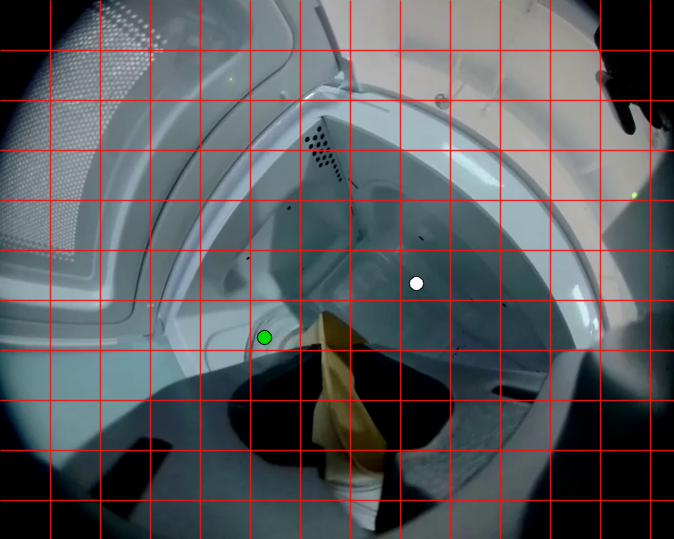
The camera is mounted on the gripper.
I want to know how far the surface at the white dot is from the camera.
27.7 cm
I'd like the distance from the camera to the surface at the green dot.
15.0 cm
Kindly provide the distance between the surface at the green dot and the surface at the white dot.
25.9 cm
